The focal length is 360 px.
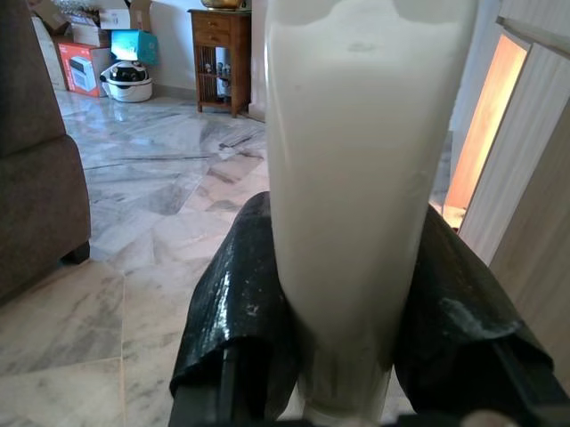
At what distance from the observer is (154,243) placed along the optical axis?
135.1cm

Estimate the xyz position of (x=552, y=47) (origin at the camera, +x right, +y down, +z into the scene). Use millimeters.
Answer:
(570, -346, 769)

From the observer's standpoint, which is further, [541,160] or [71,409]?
[71,409]

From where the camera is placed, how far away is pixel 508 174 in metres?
0.77

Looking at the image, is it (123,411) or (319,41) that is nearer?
(319,41)

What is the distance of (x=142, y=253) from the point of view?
1.30 metres

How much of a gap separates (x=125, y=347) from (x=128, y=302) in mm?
164

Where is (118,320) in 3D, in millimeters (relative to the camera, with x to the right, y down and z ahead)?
(-479, 320, 1039)

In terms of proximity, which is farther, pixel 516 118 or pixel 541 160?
pixel 516 118

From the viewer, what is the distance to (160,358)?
948 millimetres

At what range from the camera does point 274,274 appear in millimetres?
61

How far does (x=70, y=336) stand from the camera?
0.98 meters

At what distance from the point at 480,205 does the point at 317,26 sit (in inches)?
37.99

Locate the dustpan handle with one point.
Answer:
(357, 179)

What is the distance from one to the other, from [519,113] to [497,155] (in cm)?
10.8

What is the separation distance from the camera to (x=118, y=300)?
43.48 inches

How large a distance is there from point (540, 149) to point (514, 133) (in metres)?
0.19

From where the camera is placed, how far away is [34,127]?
0.91 m
